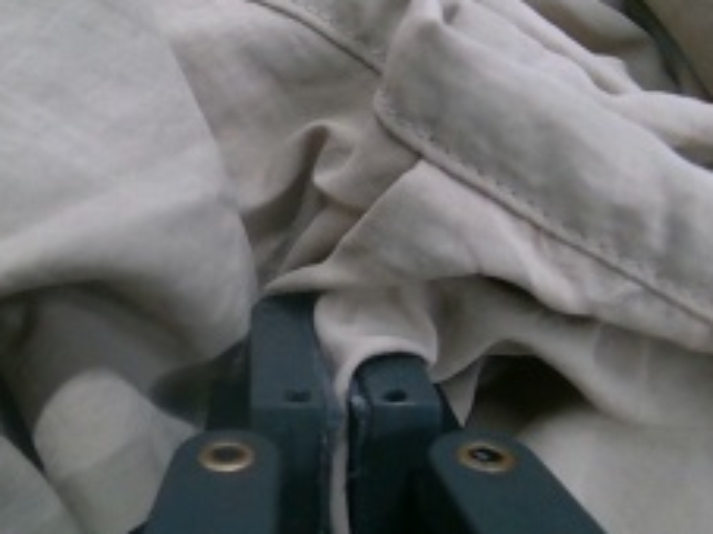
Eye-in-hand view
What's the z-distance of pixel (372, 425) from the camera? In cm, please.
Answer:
8.1 centimetres.
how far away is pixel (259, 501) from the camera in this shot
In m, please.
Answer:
0.065 metres.
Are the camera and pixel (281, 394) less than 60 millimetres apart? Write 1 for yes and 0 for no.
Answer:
0
